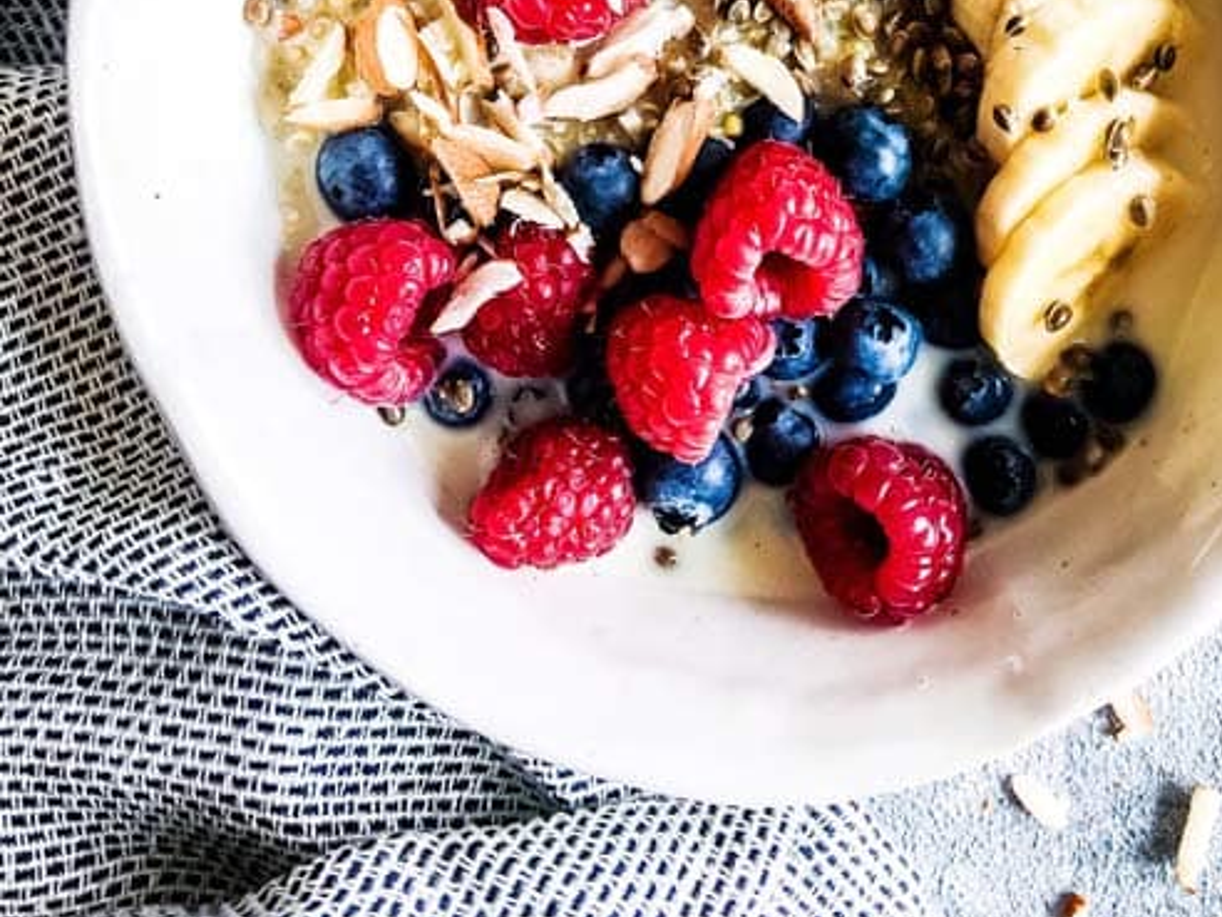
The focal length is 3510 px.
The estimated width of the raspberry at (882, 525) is 2.0 cm.
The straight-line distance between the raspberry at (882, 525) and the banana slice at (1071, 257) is 3.9 cm.
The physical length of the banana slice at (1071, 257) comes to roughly 3.0 cm.
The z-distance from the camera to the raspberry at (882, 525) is 41.3 cm.
